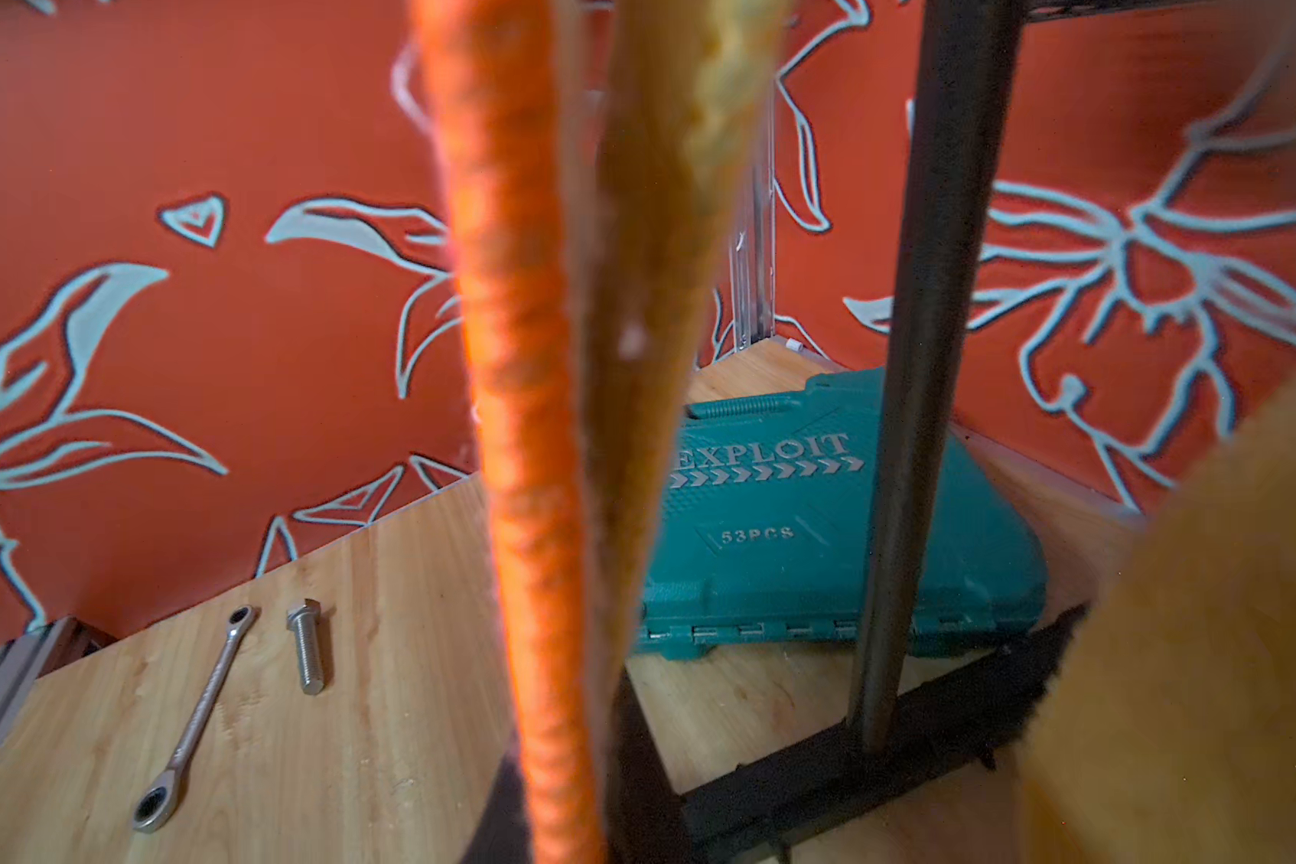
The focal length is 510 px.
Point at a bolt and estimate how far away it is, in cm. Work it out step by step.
Pixel: (306, 610)
Edge pixels: (302, 600), (307, 694)
Size in pixels = √((307 − 302)² + (694 − 600)²) = 94 px
True size ≈ 6.3 cm
Distance from the camera = focal length × true size ÷ size in pixels = 510 × 6.3 ÷ 94 = 34.2 cm
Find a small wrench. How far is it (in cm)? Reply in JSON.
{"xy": [163, 795], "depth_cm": 29.8}
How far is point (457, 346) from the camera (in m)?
0.497
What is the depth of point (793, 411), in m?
0.372
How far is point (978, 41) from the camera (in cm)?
9.1
